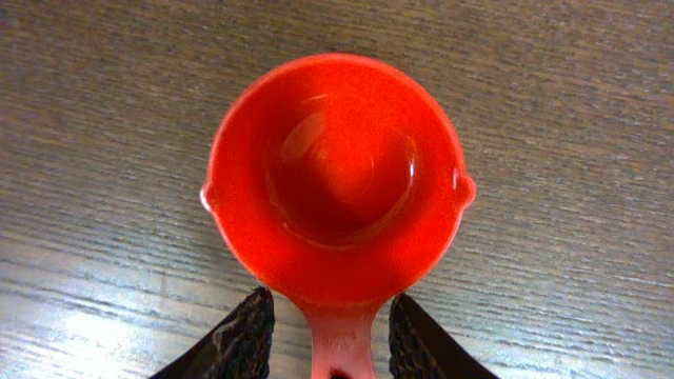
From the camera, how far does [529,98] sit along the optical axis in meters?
0.102

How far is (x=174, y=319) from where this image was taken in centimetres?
11.7

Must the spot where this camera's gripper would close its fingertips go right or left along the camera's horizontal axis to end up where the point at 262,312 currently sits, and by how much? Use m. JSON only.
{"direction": "left", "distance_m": 0.018}

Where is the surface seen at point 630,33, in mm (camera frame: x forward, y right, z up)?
(98, 85, 46)

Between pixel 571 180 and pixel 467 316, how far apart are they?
0.052 m

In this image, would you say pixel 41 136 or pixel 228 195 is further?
pixel 41 136

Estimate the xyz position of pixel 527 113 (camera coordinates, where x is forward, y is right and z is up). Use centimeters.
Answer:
(10.2, 5.7, 2.3)

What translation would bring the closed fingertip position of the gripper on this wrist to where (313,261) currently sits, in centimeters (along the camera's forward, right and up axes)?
(-0.4, -0.6, 1.5)

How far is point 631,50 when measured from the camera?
0.098 meters

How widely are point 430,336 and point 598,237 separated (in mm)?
71

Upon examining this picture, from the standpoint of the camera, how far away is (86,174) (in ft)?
0.381

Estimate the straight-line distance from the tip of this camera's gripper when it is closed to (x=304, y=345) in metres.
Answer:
0.027

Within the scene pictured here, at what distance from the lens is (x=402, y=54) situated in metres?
0.104

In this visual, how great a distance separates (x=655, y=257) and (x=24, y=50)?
21.3 cm

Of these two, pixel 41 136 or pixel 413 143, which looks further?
pixel 41 136

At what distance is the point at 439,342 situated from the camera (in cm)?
6.6

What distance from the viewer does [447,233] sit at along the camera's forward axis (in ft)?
0.261

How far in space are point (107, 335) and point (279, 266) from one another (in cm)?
8.1

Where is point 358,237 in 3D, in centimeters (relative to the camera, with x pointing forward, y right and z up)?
(9.8, 0.6, -1.3)

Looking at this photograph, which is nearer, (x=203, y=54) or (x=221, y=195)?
(x=221, y=195)

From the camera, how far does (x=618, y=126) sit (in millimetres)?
100

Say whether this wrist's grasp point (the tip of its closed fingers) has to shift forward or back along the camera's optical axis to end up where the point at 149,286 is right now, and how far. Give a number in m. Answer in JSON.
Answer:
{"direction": "forward", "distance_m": 0.021}

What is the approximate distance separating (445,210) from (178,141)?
8.7cm

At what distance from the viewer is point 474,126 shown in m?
0.104

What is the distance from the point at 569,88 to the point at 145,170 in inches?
5.35
